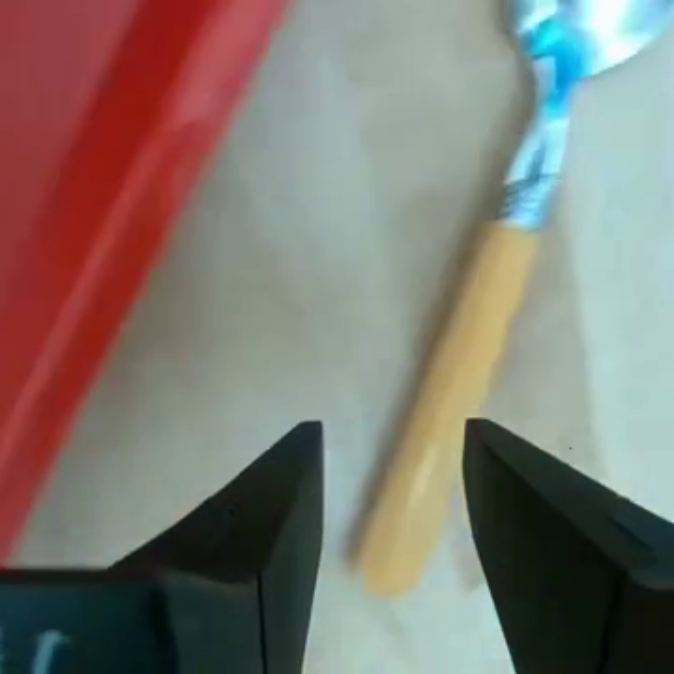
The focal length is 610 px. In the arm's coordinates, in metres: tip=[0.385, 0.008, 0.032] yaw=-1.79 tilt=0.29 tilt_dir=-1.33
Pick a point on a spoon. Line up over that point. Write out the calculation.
Spoon: at (480, 366)
Where the gripper would land: (344, 394)
Gap right in the picture ≈ 0.030 m
Gap up in the picture ≈ 0.006 m
Picture right, in the arm's axes = (cos(yaw), sin(yaw)) = (cos(-1.79), sin(-1.79)) = (-0.217, -0.976)
Picture up, in the arm's axes = (-sin(yaw), cos(yaw)) = (0.976, -0.217)
Move = gap right * picture right + gap up * picture up = 0.030 * (-0.217, -0.976) + 0.006 * (0.976, -0.217) = (-0.001, -0.031) m
Goal = tip + move = (0.385, 0.008) + (-0.001, -0.031) = (0.384, -0.023) m
Distance to move = sqrt((-0.001)^2 + (-0.031)^2) = 0.031 m
Lined up before the move (within 0.02 m)? 0.031 >= 0.02, so no
